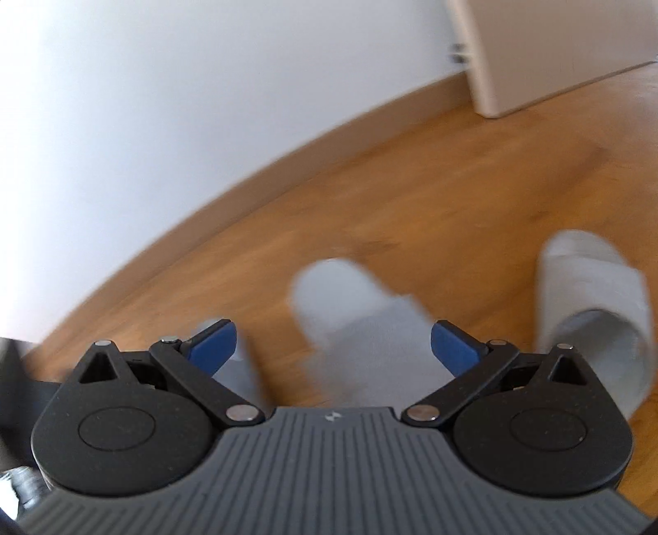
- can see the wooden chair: No
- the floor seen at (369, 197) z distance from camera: 0.427 m
